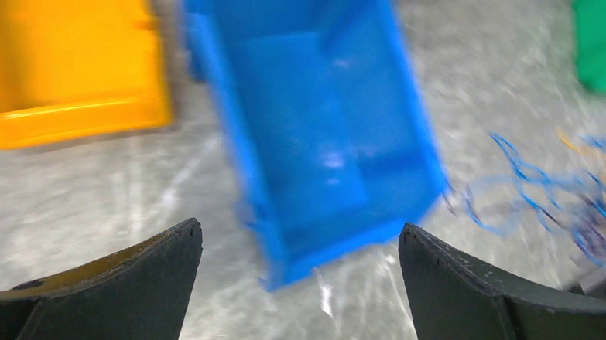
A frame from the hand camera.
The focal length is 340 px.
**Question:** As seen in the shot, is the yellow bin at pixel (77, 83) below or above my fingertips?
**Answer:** above

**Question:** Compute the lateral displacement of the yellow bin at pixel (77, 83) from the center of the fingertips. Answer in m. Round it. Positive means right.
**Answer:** -0.19

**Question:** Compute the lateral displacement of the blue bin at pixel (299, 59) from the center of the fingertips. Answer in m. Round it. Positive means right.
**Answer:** -0.01

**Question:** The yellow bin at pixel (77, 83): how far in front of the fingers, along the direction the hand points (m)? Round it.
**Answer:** 0.16

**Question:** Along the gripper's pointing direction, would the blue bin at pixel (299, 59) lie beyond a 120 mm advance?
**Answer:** yes

